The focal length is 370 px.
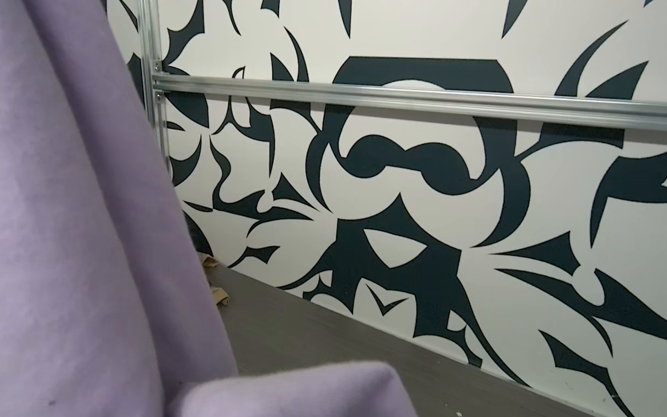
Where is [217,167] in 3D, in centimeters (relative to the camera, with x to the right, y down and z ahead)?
(-27.4, -8.9, 82.2)

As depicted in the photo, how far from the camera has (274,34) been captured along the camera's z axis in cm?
66.6

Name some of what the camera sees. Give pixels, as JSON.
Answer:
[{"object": "cloth", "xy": [52, 206]}]

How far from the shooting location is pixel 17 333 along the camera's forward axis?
74 millimetres

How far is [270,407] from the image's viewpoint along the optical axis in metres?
0.08

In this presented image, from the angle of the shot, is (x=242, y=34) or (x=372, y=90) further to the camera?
(x=242, y=34)

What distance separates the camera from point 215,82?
73.2cm

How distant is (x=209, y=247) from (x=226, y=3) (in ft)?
1.73

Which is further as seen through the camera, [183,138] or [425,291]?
[183,138]

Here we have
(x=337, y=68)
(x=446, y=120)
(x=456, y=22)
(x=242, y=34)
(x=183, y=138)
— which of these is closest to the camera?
(x=456, y=22)

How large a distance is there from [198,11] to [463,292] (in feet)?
2.39

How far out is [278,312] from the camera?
72.1 cm

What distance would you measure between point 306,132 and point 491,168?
327 millimetres

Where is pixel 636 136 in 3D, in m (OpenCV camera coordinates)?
(0.375, -0.085, 0.491)

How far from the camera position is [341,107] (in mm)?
652

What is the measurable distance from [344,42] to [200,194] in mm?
487

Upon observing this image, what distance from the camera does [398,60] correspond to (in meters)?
0.58

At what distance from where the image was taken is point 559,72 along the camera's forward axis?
0.50 meters
